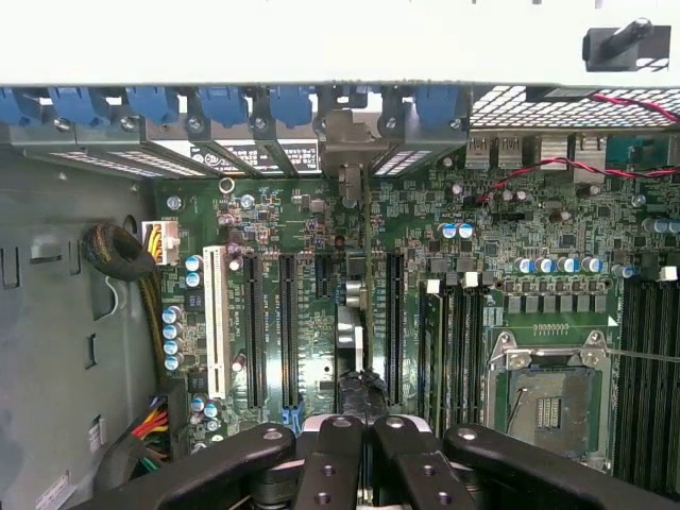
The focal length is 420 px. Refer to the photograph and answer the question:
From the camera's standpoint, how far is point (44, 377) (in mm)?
155

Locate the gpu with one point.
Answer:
(359, 319)

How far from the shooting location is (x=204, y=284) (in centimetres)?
23.0

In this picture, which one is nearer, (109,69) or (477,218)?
(109,69)

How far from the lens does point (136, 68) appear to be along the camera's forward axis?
8.7 cm

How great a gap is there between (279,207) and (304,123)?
116 mm

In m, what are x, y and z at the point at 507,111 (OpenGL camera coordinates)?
(0.070, 0.062, -0.174)

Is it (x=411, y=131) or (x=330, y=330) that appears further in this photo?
(x=330, y=330)

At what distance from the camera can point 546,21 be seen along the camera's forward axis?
8.9 cm

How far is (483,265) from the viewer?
24.6 cm

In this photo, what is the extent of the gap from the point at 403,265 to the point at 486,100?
10.5cm

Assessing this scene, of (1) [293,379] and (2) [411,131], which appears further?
(1) [293,379]

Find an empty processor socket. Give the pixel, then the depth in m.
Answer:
(546,395), 0.252 m

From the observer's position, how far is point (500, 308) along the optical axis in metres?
0.25

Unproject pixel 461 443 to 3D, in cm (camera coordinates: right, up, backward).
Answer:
(2.9, -4.3, -9.8)

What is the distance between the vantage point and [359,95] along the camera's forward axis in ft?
0.41

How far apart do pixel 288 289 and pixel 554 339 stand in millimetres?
162

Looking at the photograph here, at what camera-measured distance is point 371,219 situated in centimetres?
24.2

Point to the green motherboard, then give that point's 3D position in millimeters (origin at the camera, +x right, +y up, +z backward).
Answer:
(425,243), at (50, 9, -244)

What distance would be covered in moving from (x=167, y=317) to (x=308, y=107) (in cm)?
16.3
